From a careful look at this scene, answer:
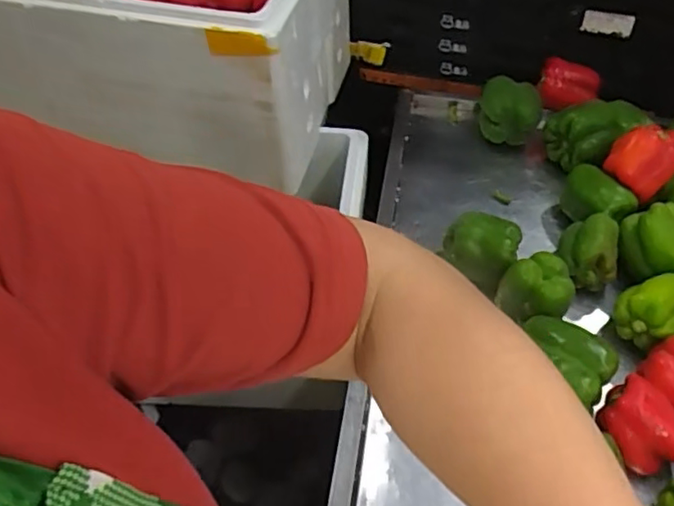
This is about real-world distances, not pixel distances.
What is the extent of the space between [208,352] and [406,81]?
3.114 ft

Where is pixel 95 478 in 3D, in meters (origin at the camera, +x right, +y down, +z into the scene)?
(-0.082, 0.079, 0.228)

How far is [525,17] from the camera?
95.4 cm

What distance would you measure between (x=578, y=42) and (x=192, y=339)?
3.011ft

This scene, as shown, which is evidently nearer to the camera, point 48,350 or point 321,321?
point 48,350

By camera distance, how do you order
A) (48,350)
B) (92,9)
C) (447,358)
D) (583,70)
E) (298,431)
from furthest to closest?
(298,431) → (583,70) → (92,9) → (447,358) → (48,350)

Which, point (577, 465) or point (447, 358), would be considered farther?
point (447, 358)

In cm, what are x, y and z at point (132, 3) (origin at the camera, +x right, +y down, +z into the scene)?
(-21.5, -26.7, 69.2)

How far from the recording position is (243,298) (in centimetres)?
25.0

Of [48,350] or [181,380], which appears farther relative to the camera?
[181,380]

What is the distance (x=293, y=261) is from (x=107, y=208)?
0.247 feet

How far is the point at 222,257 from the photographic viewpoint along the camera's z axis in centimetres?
24.7

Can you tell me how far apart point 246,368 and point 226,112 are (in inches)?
20.76

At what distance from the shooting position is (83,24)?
0.718m

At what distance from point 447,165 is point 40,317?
80.8 cm

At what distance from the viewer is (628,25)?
89.9 centimetres

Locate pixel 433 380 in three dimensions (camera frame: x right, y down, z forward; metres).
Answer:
(0.044, 0.058, 0.273)

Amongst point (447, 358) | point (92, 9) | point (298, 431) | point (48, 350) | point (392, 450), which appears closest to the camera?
point (48, 350)

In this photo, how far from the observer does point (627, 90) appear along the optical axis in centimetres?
99.0

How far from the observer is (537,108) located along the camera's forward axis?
92.5cm

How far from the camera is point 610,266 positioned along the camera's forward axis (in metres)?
0.710

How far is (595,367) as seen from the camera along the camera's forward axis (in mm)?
588

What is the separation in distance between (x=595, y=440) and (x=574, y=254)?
0.541 m
